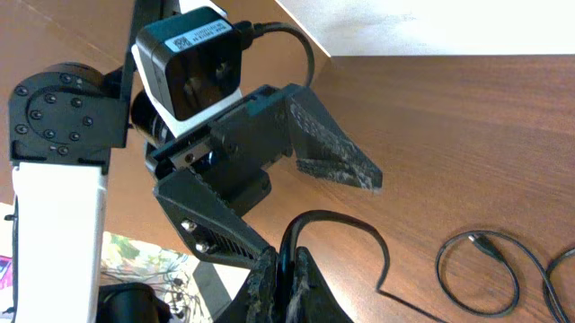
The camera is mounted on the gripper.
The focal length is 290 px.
How far does the point at (85, 274) lie from the point of view of this shot?
Answer:
243 millimeters.
How much further away from here is the point at (419, 144) than the point at (147, 115)?
Answer:
385 millimeters.
Need the camera-distance difference: the point at (53, 41) minus the point at (42, 266).
Answer:
457 millimeters.
Could you check if the point at (429, 213) is closer to the camera than 400 millimeters?
Answer:
No.
From where this photo was taken, how far away is the point at (305, 115)?
Answer:
184 millimeters.
